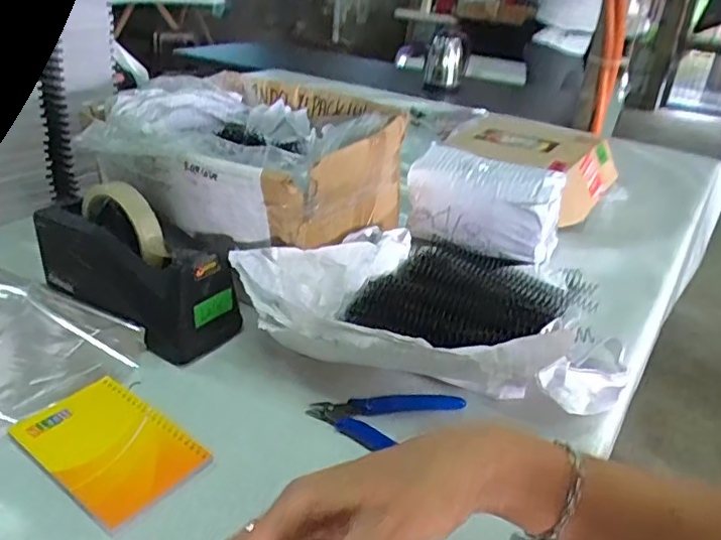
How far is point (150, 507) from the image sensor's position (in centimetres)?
37.7

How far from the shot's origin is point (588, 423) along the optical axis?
467 millimetres

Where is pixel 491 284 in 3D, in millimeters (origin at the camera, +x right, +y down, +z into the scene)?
(149, 17, 653)

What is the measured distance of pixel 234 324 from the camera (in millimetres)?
551

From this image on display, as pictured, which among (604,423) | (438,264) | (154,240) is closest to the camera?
(604,423)

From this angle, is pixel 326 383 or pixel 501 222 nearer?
pixel 326 383

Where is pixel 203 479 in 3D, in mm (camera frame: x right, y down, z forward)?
(-109, 145, 400)

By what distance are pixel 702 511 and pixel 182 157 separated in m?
0.475

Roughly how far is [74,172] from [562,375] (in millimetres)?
697

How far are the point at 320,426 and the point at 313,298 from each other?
3.96 inches

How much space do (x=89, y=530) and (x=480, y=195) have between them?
51.1 cm

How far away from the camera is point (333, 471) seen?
0.264 m

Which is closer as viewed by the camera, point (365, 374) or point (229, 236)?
point (365, 374)

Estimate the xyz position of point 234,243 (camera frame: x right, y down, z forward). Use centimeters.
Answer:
(-12.1, -2.6, 55.2)

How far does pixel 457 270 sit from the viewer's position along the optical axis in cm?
66.2

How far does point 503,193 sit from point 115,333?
445 mm

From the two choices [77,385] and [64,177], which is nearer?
[77,385]

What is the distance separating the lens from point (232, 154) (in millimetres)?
547

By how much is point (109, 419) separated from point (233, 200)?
0.210m

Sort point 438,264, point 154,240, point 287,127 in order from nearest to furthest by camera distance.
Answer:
point 154,240
point 438,264
point 287,127

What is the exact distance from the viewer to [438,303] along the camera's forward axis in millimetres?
578

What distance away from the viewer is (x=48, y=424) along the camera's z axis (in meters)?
0.433

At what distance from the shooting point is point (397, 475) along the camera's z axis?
0.836 feet
